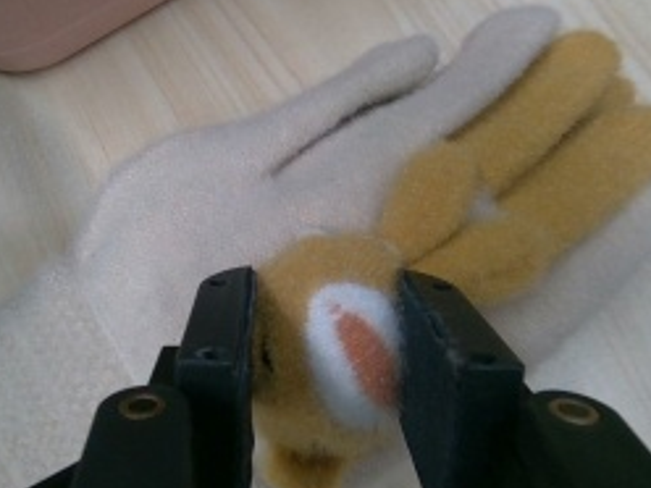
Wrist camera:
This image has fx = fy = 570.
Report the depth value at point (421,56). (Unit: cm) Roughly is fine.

About 14 centimeters

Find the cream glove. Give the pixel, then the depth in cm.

(145,261), 10 centimeters

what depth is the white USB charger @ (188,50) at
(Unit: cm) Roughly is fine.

This image doesn't seem to have a white USB charger in it.

